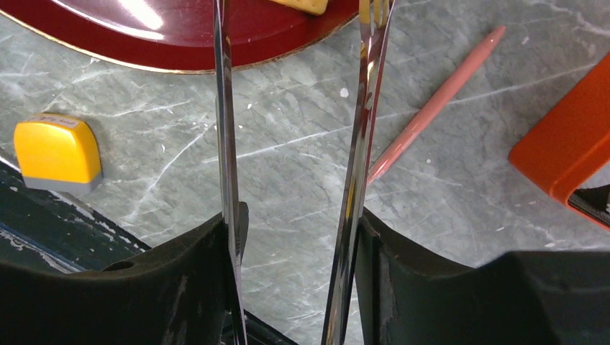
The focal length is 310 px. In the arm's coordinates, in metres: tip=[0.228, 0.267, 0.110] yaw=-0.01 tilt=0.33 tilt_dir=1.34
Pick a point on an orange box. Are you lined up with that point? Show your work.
Orange box: at (562, 151)
Where the gripper would land: (293, 126)
Error right in the picture ~ 0.196 m
Error up in the picture ~ -0.013 m
Picture right, in the arm's axes = (cos(yaw), sin(yaw)) = (cos(-0.01), sin(-0.01)) = (1.000, -0.010)
Picture up, in the arm's axes = (-sin(yaw), cos(yaw)) = (0.010, 1.000)
Move = error right * picture right + error up * picture up = 0.196 * (1.000, -0.010) + (-0.013) * (0.010, 1.000) = (0.196, -0.015) m
New position = tip + move = (0.228, 0.267) + (0.196, -0.015) = (0.424, 0.252) m
Length of the move = sqrt(0.196**2 + (-0.015)**2) = 0.197 m
Lined up (within 0.02 m)? 0.197 >= 0.02, so no
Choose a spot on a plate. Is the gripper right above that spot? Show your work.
Plate: at (149, 35)
Where the gripper would land: (293, 126)
Error right in the picture ~ -0.087 m
Error up in the picture ~ 0.067 m
Picture right, in the arm's axes = (cos(yaw), sin(yaw)) = (cos(-0.01), sin(-0.01)) = (1.000, -0.010)
Picture up, in the arm's axes = (-sin(yaw), cos(yaw)) = (0.010, 1.000)
Move = error right * picture right + error up * picture up = -0.087 * (1.000, -0.010) + 0.067 * (0.010, 1.000) = (-0.086, 0.068) m
New position = tip + move = (0.228, 0.267) + (-0.086, 0.068) = (0.142, 0.335) m
Length of the move = sqrt((-0.086)**2 + 0.068**2) = 0.110 m
Lined up (within 0.02 m)? 0.110 >= 0.02, so no
